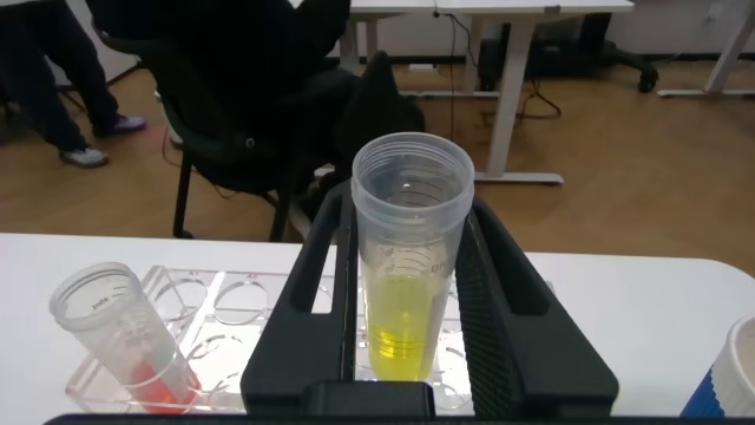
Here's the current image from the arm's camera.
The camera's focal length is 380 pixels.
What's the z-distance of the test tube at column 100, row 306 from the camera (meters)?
It's 0.158 m away.
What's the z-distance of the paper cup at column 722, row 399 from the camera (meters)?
It's 0.162 m away.
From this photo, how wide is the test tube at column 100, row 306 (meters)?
It's about 0.031 m across.
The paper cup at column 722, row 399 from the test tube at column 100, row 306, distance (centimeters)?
approx 26.6 cm
